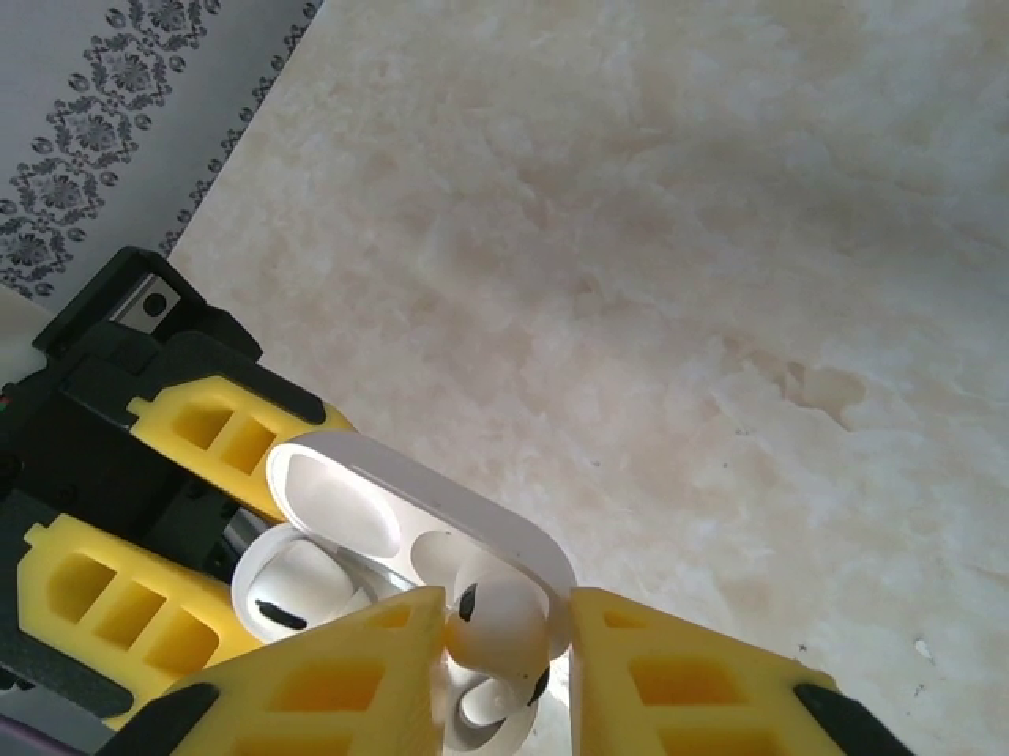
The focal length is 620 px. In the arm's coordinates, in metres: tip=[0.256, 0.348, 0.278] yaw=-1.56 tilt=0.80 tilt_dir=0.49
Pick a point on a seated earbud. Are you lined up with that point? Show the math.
Seated earbud: at (292, 591)
Where the gripper would land if lowered vertically: (509, 618)
Gap right in the picture ≈ -0.041 m
Gap up in the picture ≈ 0.002 m
Picture right, in the arm's axes = (cos(yaw), sin(yaw)) = (cos(-1.56), sin(-1.56)) = (0.011, -1.000)
Picture up, in the arm's axes = (-sin(yaw), cos(yaw)) = (1.000, 0.011)
Move = gap right × picture right + gap up × picture up = -0.041 × (0.011, -1.000) + 0.002 × (1.000, 0.011) = (0.002, 0.041) m
New position = tip + move = (0.256, 0.348) + (0.002, 0.041) = (0.258, 0.389) m
Distance to move = √(0.002² + 0.041²) = 0.041 m
Lined up (within 0.02 m)? 0.041 ≥ 0.02, so no
